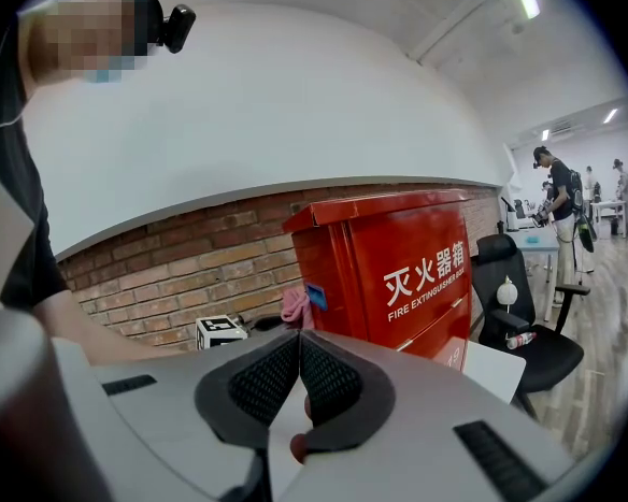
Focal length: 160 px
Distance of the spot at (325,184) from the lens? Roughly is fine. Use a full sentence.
The spot at (325,184) appears at a camera distance of 22 inches.
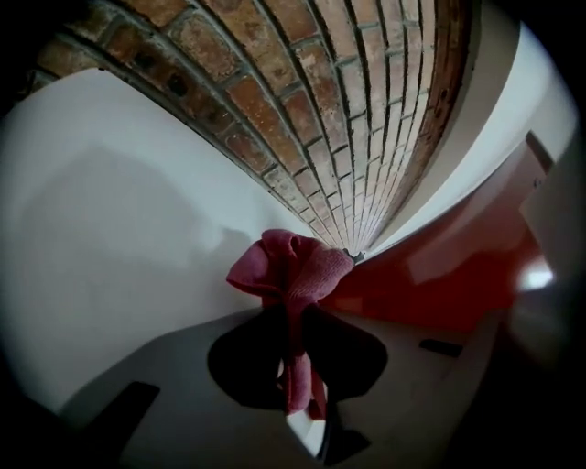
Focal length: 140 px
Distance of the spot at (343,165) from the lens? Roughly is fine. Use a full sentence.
The spot at (343,165) appears at a camera distance of 14 inches.
